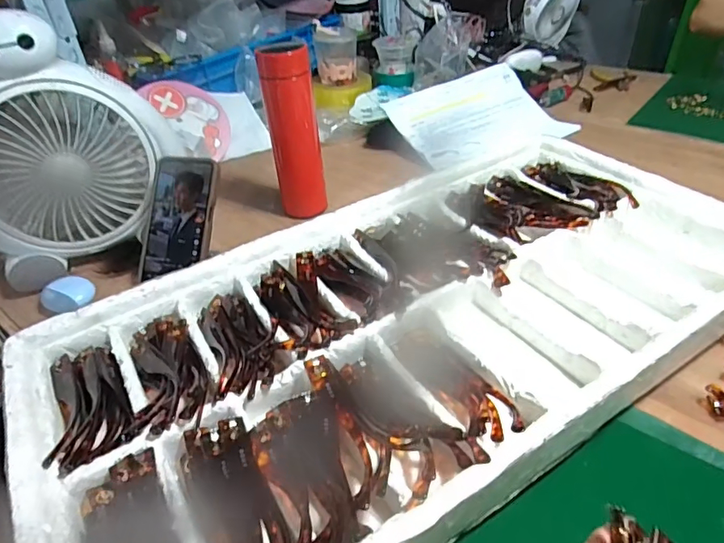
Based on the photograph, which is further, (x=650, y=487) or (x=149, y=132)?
(x=149, y=132)

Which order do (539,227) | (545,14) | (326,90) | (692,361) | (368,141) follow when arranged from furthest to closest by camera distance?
(545,14)
(326,90)
(368,141)
(539,227)
(692,361)

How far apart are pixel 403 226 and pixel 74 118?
400mm

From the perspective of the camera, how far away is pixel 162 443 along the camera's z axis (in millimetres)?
387

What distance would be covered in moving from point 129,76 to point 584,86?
88.2cm

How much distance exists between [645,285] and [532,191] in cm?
20.4

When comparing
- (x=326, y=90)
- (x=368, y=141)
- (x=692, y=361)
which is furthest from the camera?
(x=326, y=90)

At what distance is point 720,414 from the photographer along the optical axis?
0.423 meters

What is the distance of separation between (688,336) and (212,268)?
45.0 centimetres

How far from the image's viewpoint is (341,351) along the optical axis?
0.457m

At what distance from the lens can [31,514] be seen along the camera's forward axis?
33.5 cm

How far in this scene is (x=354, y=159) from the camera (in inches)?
34.62

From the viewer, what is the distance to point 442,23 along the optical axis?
3.496 ft

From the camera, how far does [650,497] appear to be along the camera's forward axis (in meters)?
0.372

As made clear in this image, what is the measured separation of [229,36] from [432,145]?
0.477 meters

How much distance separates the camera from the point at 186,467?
380 millimetres

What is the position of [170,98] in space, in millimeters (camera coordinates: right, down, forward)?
(-332, -300, 877)

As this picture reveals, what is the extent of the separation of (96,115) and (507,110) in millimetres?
659

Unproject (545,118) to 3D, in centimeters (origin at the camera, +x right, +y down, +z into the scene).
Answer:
(33.0, -27.6, 91.1)

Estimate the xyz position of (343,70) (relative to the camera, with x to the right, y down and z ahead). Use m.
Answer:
(-0.036, -0.398, 0.999)

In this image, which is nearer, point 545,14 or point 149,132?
point 149,132

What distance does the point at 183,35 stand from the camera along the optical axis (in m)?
0.958

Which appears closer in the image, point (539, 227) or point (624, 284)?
point (624, 284)
